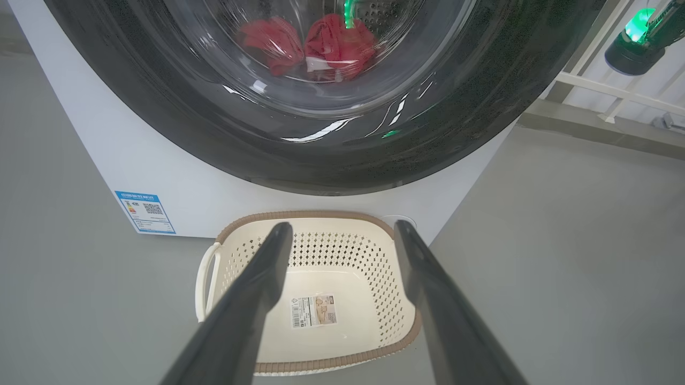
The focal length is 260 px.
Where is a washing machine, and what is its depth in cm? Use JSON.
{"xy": [255, 106], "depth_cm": 32.1}
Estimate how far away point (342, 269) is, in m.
0.553
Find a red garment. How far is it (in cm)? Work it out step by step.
Pixel: (272, 36)
Edge pixels: (263, 51), (290, 24)
Size in pixels = √((290 - 263)² + (51 - 24)²) = 38 px
True size ≈ 5.3 cm
Depth = focal length · true size / size in pixels = 260 · 5.3 / 38 = 36.3 cm
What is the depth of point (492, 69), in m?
0.272
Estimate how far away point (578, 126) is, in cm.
126.2
